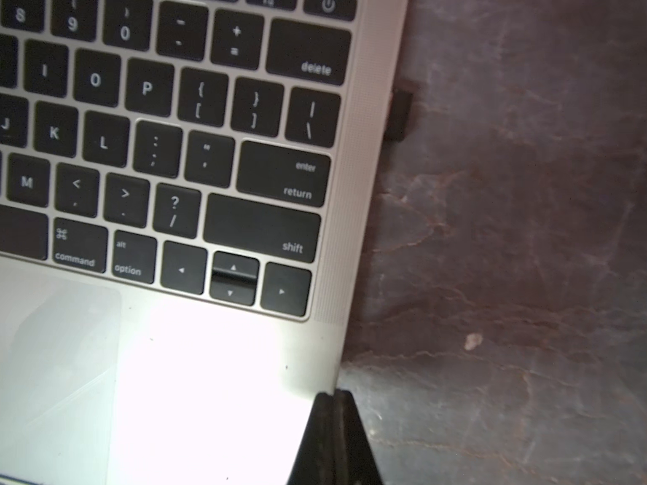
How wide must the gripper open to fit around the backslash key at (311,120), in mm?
16 millimeters
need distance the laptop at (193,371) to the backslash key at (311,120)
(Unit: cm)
9.3 centimeters
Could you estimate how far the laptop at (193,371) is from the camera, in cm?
10.4 centimeters
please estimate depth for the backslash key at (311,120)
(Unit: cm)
9.0 centimeters
